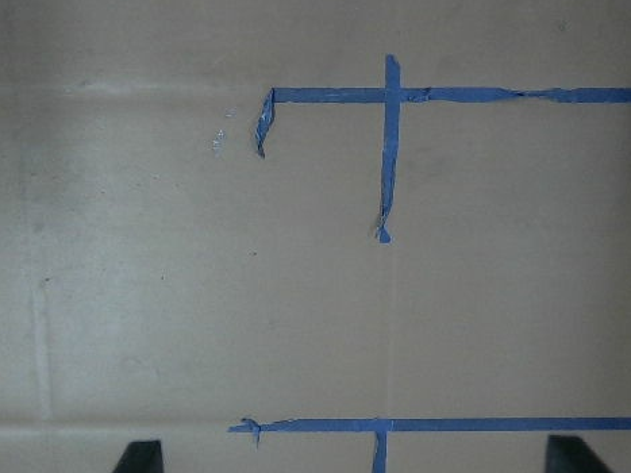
Give the depth of the spot at pixel (x=256, y=399) relative to the camera.
Answer: 0.468 m
Tell me the distance from the viewpoint to the spot at pixel (x=266, y=347).
Answer: 0.461 m
How far does the camera sit from the spot at pixel (x=491, y=68)?
Answer: 0.427 m
